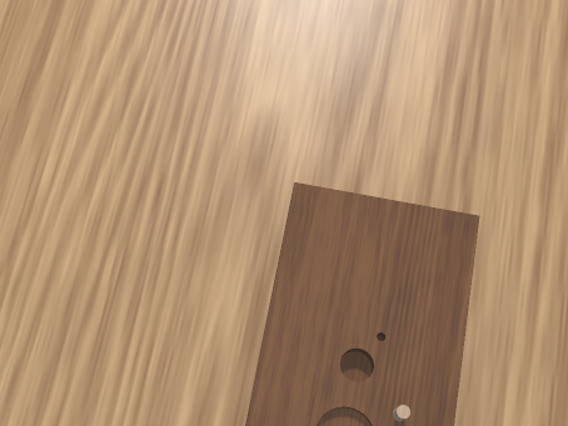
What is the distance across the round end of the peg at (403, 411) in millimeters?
7 millimetres
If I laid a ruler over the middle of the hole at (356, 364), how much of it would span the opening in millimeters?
18 millimetres
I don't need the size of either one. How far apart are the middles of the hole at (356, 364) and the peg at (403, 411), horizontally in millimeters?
33 millimetres
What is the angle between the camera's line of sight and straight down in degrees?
21 degrees
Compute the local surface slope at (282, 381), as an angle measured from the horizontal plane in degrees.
0 degrees
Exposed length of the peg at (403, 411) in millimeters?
13 millimetres
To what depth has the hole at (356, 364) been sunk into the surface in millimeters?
9 millimetres
